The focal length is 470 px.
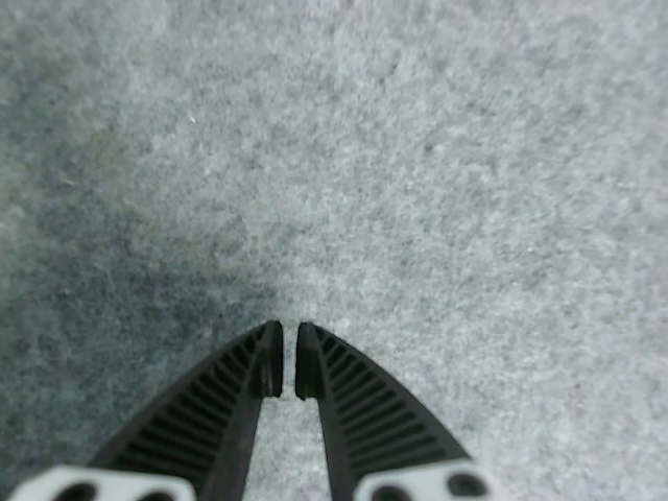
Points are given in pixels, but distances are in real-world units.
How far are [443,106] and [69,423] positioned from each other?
0.152m

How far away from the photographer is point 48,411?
140 millimetres

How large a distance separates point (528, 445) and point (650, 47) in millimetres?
142

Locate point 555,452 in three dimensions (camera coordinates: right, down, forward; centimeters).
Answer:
(7.2, 6.5, 14.9)

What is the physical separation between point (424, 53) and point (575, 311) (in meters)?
0.098

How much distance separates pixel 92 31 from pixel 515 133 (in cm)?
14.1

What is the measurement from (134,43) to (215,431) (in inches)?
4.87

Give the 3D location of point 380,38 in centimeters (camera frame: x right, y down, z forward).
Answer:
(1.8, -6.9, 15.6)

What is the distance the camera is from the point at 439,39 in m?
0.159

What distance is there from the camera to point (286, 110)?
0.503 ft

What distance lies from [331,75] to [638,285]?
122 mm

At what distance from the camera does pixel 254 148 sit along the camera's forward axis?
0.152 m

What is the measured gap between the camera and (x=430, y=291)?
152 millimetres

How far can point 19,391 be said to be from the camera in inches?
5.51

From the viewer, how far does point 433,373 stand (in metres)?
0.149

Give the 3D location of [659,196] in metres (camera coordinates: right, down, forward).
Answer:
(0.112, -0.017, 0.160)

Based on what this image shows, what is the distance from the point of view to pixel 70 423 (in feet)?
0.460

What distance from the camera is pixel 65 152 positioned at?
147 mm
